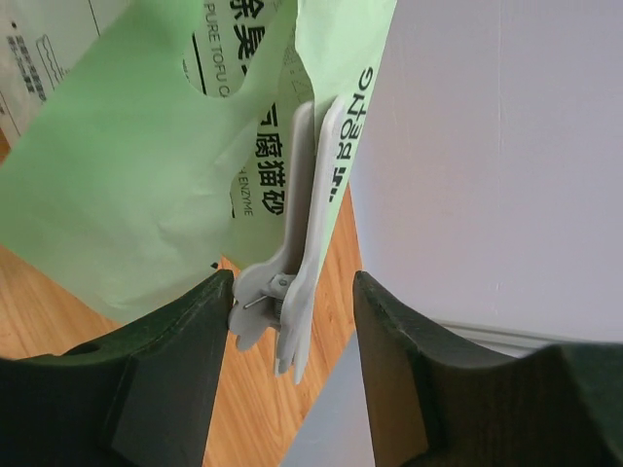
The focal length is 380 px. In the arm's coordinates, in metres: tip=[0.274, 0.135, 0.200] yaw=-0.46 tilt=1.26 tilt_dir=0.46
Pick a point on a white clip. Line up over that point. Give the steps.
White clip: pixel (275, 289)
Going straight down, the gripper lands at: (37, 260)
Offset right in the image ≈ -0.015 m (as if seen from straight overhead; perspective puts the point's pixel right of the landing spot)
Offset up in the image ≈ -0.001 m
Image right, in the arm's axes = (cos(yaw), sin(yaw)) = (cos(-0.46), sin(-0.46)) = (0.896, -0.444)
Image up, in the arm's axes = (-sin(yaw), cos(yaw)) = (0.444, 0.896)
Move = offset right × image right + offset up × image up = -0.015 × (0.896, -0.444) + (-0.001) × (0.444, 0.896) = (-0.014, 0.006) m
New position = tip + move = (0.274, 0.135) + (-0.014, 0.006) = (0.260, 0.141) m
Distance to move = √((-0.014)² + 0.006²) = 0.015 m
Lined up before the move (within 0.02 m)? 0.015 < 0.02, so yes
